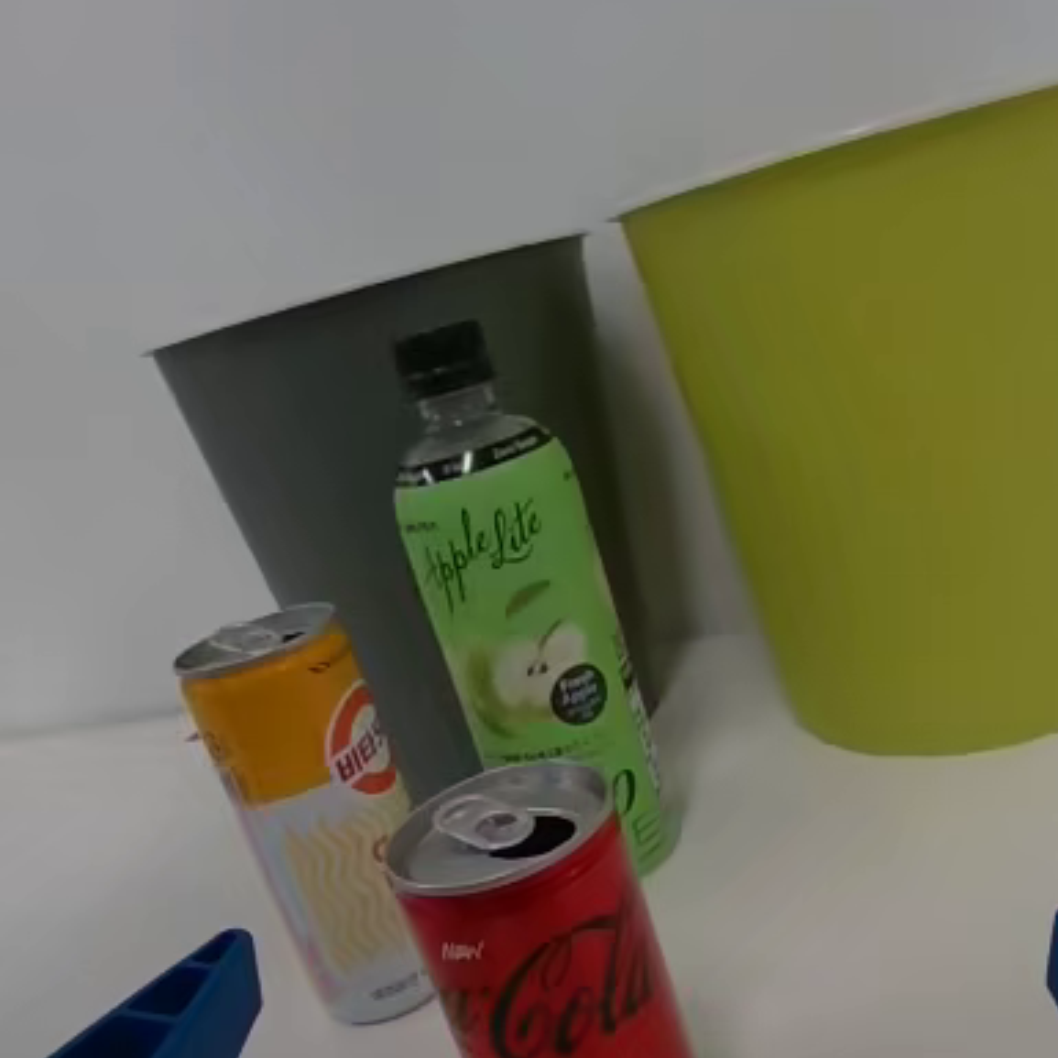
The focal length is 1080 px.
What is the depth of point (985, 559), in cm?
38.9
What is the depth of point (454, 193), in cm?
54.5
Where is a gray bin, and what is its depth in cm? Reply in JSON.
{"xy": [289, 443], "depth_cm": 42.1}
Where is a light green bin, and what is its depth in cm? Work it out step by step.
Location: (924, 427)
Endpoints: (876, 135), (1032, 739)
Size in the image = sqrt((1032 - 876)^2 + (739 - 135)^2) = 624 px
Real size: about 22.7 cm
Distance from the camera = focal length * real size / size in the image = 1080 * 22.7 / 624 = 39.3 cm
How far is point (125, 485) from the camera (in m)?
0.660
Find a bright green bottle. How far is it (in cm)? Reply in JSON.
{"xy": [526, 605], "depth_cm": 35.7}
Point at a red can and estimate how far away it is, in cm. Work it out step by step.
Location: (556, 1004)
Endpoints: (454, 1035), (667, 969)
Size in the image = sqrt((667 - 454)^2 + (1035 - 969)^2) = 223 px
Real size: about 5.0 cm
Distance from the camera = focal length * real size / size in the image = 1080 * 5.0 / 223 = 24.2 cm
